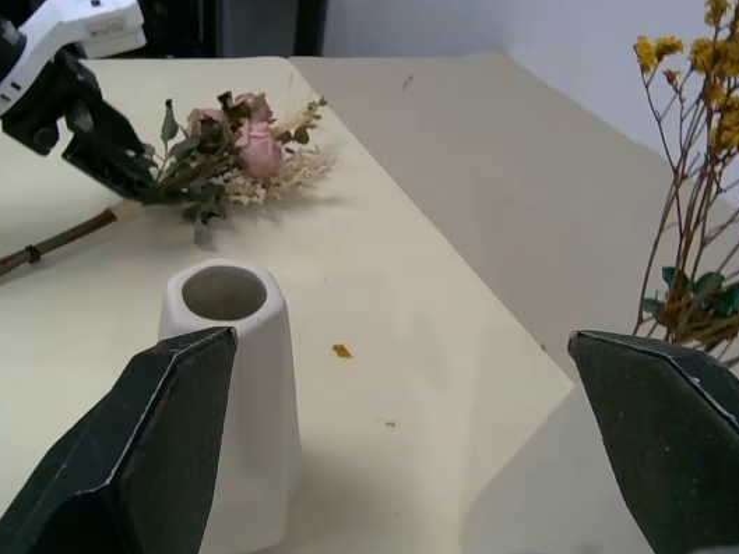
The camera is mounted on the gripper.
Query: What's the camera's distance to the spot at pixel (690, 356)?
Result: about 0.077 metres
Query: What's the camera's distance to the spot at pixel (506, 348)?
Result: about 0.435 metres
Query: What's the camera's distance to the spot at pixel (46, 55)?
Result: about 0.340 metres
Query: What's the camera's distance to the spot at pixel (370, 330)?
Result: about 0.417 metres
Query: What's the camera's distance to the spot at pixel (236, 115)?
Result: about 0.482 metres
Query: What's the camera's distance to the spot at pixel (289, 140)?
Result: about 0.546 metres
